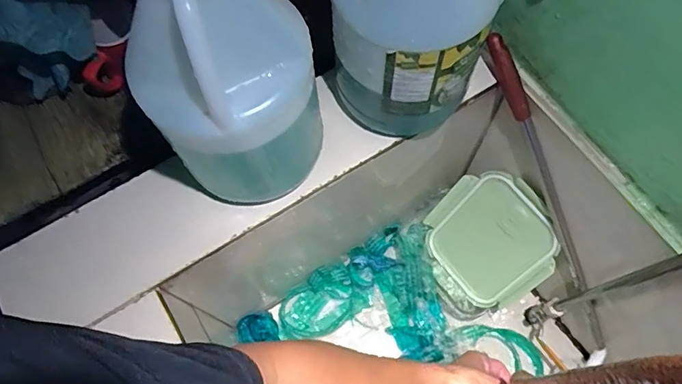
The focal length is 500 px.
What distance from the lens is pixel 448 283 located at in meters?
0.826

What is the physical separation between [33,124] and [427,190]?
1.952 ft

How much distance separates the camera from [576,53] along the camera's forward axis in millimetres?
527

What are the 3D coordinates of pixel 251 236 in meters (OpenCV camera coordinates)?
(-0.153, 0.076, 0.861)

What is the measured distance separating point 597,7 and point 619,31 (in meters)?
0.031

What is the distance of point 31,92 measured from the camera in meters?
0.660

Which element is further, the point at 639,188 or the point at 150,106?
the point at 639,188

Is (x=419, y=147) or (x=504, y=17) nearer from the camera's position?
(x=504, y=17)

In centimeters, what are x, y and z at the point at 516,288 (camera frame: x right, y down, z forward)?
(25.8, 14.1, 73.7)

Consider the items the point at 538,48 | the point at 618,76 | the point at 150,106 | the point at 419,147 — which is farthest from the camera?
the point at 419,147

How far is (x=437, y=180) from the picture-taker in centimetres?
84.0

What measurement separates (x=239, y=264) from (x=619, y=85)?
2.064 feet

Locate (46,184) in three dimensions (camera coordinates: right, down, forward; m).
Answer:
(-0.379, -0.009, 0.645)

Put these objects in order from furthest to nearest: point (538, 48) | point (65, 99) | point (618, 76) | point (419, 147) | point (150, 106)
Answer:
point (419, 147) → point (65, 99) → point (538, 48) → point (618, 76) → point (150, 106)

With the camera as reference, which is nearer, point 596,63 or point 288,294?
point 596,63

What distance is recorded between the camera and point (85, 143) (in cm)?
65.3

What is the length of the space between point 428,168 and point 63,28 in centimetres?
53.6

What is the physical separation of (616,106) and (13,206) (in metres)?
0.721

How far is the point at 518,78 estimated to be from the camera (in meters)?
0.577

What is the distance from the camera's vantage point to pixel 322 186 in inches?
21.82

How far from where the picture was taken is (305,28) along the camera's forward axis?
411 mm

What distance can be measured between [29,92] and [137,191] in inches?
9.95

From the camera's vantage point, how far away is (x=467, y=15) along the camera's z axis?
40.0 centimetres
